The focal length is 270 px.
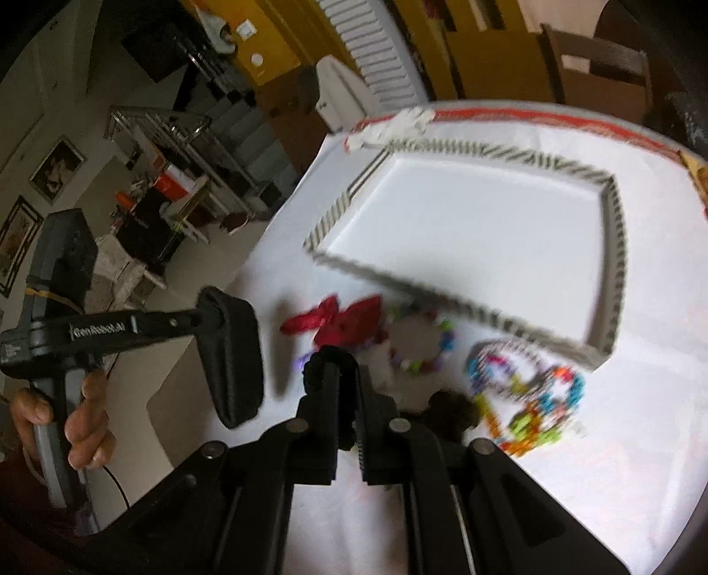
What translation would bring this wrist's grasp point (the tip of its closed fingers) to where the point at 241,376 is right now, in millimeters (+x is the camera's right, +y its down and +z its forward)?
(-78, 20, 63)

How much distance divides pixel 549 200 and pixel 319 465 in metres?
0.331

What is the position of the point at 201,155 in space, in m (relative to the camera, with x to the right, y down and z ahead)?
(-1.220, -1.276, 1.874)

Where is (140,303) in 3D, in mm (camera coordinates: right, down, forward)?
(-2437, 11, 2631)

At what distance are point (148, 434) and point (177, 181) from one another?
90.43 inches

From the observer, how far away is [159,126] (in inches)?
66.36

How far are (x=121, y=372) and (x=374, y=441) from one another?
136.68 inches

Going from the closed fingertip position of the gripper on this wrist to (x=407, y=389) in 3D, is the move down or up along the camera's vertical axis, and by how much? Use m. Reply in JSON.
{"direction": "down", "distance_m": 0.035}

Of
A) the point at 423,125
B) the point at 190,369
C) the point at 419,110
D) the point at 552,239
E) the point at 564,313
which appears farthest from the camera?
the point at 419,110

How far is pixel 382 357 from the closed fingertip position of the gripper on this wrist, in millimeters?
92

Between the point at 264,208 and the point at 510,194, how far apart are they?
7.160 feet

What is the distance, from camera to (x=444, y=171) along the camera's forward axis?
32.0 centimetres

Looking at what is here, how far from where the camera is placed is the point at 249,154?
87.91 inches

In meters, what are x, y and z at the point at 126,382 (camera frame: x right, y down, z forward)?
(-2.255, 0.835, 2.086)

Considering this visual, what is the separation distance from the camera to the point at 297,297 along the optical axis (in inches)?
12.78

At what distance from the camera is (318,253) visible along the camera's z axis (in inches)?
11.73

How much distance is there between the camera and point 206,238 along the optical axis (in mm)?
2505

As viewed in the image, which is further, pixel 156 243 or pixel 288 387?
pixel 156 243

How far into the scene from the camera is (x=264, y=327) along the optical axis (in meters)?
0.326

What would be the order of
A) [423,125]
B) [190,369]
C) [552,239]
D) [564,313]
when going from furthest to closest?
1. [423,125]
2. [190,369]
3. [552,239]
4. [564,313]

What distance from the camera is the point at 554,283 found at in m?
0.187

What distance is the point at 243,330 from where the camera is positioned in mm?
203

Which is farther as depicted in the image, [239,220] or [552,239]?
[239,220]

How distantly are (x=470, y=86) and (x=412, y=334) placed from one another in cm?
94.3

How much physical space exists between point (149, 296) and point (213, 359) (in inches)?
131.91

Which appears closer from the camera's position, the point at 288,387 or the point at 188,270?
the point at 288,387

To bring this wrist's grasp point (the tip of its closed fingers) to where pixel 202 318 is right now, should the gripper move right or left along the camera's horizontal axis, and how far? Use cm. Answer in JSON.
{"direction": "left", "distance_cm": 10.7}
